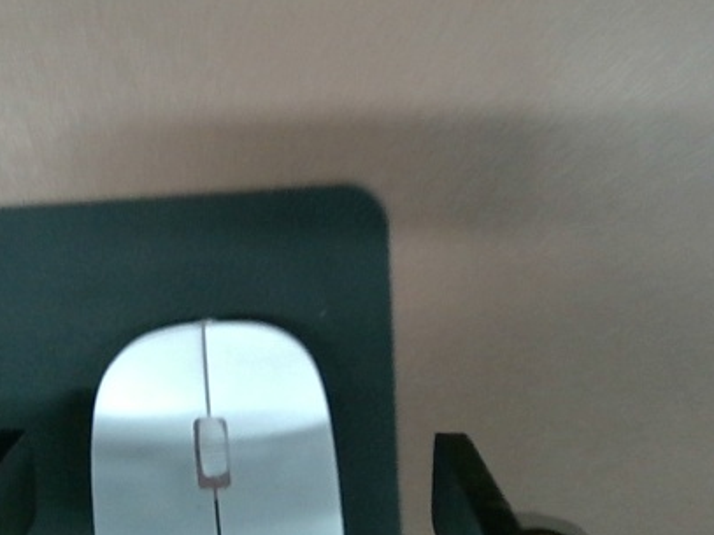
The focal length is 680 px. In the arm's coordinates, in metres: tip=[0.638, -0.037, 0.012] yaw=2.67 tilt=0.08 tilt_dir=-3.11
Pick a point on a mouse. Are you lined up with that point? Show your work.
Mouse: pixel (213, 448)
Spot straight below the gripper: (233, 469)
Error right in the picture ≈ -0.005 m
Error up in the picture ≈ 0.004 m
Picture right, in the arm's axes = (cos(yaw), sin(yaw)) = (cos(2.67), sin(2.67)) = (-0.891, 0.454)
Picture up, in the arm's axes = (-sin(yaw), cos(yaw)) = (-0.454, -0.891)
Move = error right · picture right + error up · picture up = -0.005 · (-0.891, 0.454) + 0.004 · (-0.454, -0.891) = (0.003, -0.006) m
Goal = tip + move = (0.638, -0.037) + (0.003, -0.006) = (0.641, -0.043) m
Distance to move = √(0.003² + (-0.006)²) = 0.007 m
Lined up (within 0.02 m)? 0.007 < 0.02, so yes
